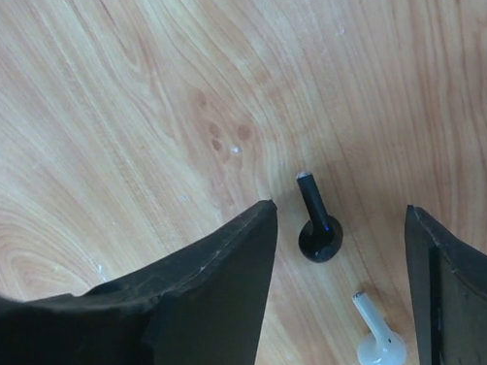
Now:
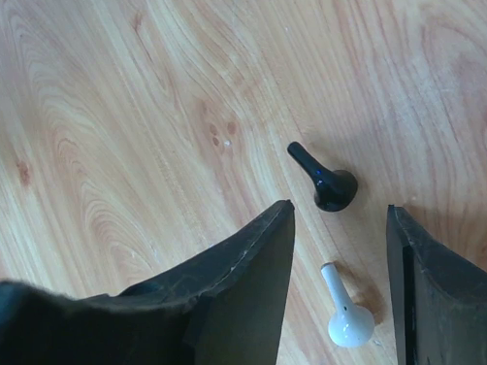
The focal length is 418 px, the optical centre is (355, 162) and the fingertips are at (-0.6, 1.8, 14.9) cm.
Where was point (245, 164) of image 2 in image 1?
[260, 179]
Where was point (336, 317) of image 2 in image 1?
[371, 349]
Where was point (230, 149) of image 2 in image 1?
[238, 158]
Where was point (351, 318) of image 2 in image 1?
[390, 351]
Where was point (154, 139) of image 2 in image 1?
[109, 127]
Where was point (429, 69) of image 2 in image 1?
out of view
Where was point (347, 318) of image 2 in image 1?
[388, 352]
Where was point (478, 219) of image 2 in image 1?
out of view
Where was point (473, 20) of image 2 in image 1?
out of view
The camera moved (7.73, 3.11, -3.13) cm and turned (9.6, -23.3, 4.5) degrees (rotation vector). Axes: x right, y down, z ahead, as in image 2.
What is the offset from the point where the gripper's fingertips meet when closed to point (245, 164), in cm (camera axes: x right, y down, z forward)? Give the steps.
In image 1: (260, 179)
Lens distortion: small
With the camera's turn undone = (260, 179) rotated by (-9.6, 23.3, -4.5) degrees = (437, 252)
Shift in x = 437 - 245 = 192 px
Pixels from centre = 437 - 355 = 82 px
Depth = (focal length * move right - pixels from centre * move ahead) / shift = (418 * 7.73 - 82 * (-3.13)) / 192 = (3231.14 - (-256.66)) / 192 = 3487.8 / 192 = 18.2 cm
Right of the camera = (x - centre x) * depth / focal length = (245 - 355) * 18.2 / 418 = -4.8 cm
Down from the camera = (y - centre y) * depth / focal length = (164 - 162) * 18.2 / 418 = 0.1 cm
Offset = (right, down, depth) - fingertips = (-4.8, 0.1, 18.2) - (-0.6, 1.8, 14.9) = (-4.2, -1.7, 3.3) cm
Would the fingertips close on that exact spot? no
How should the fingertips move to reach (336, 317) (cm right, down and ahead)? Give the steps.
In image 1: (371, 349)
Lens distortion: small
With the camera's turn undone = (371, 349) rotated by (-9.6, 23.3, -4.5) degrees = (589, 462)
Shift in x = 589 - 336 = 253 px
Pixels from centre = 589 - 355 = 234 px
Depth = (focal length * move right - pixels from centre * move ahead) / shift = (418 * 7.73 - 234 * (-3.13)) / 253 = (3231.14 - (-732.42)) / 253 = 3963.56 / 253 = 15.7 cm
Right of the camera = (x - centre x) * depth / focal length = (336 - 355) * 15.7 / 418 = -0.7 cm
Down from the camera = (y - centre y) * depth / focal length = (317 - 162) * 15.7 / 418 = 5.8 cm
Offset = (right, down, depth) - fingertips = (-0.7, 5.8, 15.7) - (-0.6, 1.8, 14.9) = (-0.1, 4.0, 0.8) cm
Would the fingertips close on that exact spot? no
